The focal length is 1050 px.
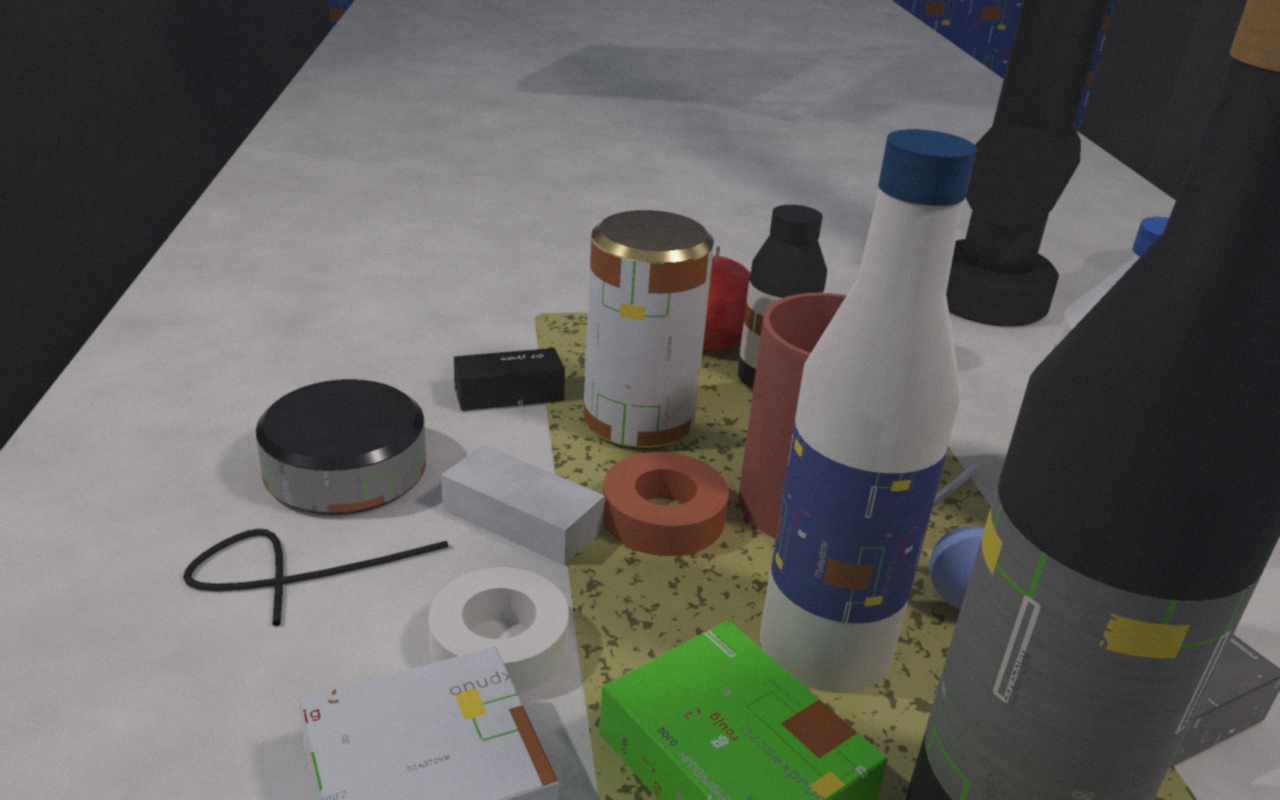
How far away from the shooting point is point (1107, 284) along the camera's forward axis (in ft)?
1.636

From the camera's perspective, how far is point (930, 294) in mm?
372

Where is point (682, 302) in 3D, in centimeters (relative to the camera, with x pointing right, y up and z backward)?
(2.2, 5.1, -55.5)

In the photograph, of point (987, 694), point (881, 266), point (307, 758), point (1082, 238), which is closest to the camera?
point (987, 694)

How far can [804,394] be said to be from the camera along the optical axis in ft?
1.327

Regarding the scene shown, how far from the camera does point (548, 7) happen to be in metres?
1.650

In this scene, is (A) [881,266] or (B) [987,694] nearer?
(B) [987,694]

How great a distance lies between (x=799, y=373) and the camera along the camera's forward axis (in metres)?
0.491

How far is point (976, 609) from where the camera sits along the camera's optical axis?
1.098 ft

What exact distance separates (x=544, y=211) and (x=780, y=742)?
1.999 feet

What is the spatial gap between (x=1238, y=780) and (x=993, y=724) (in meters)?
0.167

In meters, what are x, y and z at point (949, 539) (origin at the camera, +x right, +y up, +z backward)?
(0.144, -0.065, -0.492)

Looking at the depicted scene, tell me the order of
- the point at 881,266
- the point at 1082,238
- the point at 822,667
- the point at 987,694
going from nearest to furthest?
the point at 987,694
the point at 881,266
the point at 822,667
the point at 1082,238

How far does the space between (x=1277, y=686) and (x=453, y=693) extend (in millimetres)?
339

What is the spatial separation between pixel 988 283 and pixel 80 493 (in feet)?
1.945

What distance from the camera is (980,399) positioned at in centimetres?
67.8

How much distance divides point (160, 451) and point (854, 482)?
383 millimetres

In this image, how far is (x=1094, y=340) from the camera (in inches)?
11.24

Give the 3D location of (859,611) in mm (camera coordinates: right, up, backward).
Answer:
(89, -86, -428)

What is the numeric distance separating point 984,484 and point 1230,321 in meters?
0.343

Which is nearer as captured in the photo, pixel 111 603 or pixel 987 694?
pixel 987 694

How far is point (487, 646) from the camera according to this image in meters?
0.436
